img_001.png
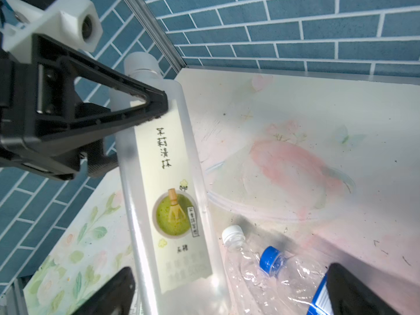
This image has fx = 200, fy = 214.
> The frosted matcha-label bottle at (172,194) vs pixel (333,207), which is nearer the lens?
The frosted matcha-label bottle at (172,194)
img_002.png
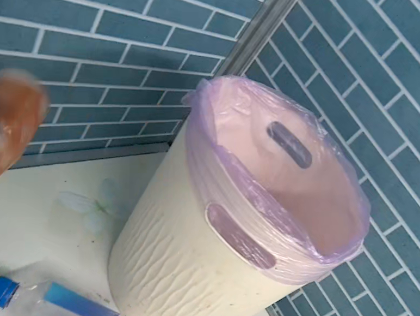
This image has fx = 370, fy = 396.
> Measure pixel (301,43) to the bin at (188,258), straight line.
44.0 centimeters
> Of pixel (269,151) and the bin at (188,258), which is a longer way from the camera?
Pixel (269,151)
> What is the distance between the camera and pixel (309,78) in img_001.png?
38.8 centimeters
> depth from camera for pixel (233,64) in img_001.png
55.9 centimeters
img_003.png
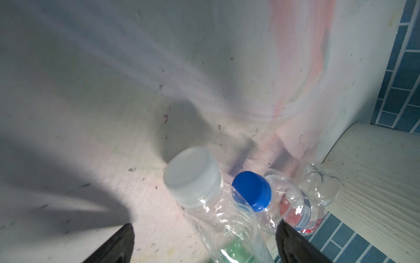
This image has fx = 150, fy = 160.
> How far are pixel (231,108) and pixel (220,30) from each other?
4.6 centimeters
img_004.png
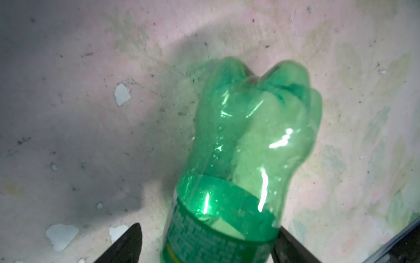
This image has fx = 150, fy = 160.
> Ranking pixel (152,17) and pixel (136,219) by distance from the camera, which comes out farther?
Pixel (136,219)
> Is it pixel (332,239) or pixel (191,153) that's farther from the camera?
Pixel (332,239)
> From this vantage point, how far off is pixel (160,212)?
11.5 centimeters
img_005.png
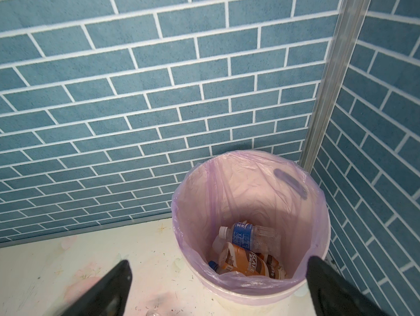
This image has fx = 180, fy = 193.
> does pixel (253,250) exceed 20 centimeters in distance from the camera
Yes
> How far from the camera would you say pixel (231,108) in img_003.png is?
10.9 centimeters
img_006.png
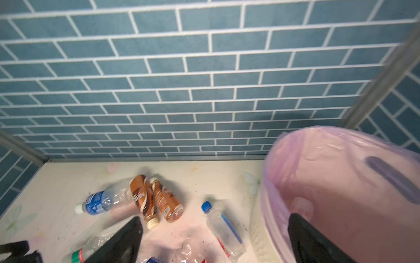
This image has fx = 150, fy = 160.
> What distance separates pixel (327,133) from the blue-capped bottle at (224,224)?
35.4 centimeters
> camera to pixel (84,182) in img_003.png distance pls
7.4 centimeters
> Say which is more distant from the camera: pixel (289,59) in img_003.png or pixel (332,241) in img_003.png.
Pixel (332,241) in img_003.png
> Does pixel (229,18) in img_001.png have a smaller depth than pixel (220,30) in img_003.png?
No
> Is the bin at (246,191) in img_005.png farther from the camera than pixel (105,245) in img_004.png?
Yes
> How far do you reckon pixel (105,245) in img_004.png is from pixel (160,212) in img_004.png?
4.6 centimeters
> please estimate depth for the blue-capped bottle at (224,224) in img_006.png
44.8 centimeters
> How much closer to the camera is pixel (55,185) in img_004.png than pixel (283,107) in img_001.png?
29.2 centimeters
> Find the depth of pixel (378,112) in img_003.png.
49.2 centimeters
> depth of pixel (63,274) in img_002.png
52.7 centimeters
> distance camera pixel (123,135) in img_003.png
7.5 centimeters
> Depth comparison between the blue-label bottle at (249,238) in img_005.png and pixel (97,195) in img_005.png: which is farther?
Pixel (97,195) in img_005.png
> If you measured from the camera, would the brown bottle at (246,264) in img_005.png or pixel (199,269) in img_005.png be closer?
Pixel (199,269) in img_005.png
